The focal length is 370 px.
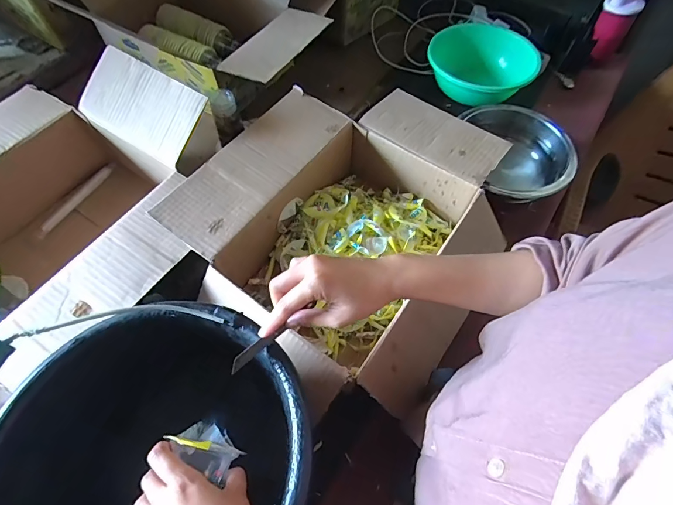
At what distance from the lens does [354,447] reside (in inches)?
20.09

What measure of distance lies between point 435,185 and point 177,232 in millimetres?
400

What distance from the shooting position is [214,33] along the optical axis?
2.791ft

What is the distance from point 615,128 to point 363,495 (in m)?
1.190

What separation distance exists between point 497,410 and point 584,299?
0.301ft

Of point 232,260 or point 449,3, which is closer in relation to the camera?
point 232,260

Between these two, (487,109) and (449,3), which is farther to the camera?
(449,3)

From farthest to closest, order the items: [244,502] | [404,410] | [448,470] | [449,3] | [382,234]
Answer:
1. [449,3]
2. [382,234]
3. [404,410]
4. [244,502]
5. [448,470]

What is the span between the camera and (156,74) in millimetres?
582

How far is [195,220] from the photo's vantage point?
0.520 meters

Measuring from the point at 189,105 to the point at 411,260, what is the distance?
0.428 meters

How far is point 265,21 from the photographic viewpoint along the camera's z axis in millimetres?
835

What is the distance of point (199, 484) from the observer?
297 millimetres

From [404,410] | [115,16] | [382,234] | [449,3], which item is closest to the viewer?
[404,410]

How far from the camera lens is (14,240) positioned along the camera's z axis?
619 mm

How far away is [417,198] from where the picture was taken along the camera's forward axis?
0.663 m

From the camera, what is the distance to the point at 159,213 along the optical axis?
0.515 meters

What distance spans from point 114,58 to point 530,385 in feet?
2.393

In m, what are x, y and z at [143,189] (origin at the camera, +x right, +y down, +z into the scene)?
(-0.368, -0.120, 0.715)

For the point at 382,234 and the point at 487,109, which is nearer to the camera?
the point at 382,234

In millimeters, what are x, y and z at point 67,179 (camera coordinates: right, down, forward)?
(-475, -129, 662)

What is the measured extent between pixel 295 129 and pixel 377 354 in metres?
0.372

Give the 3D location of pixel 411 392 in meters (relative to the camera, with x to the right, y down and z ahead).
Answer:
(0.095, 0.178, 0.478)
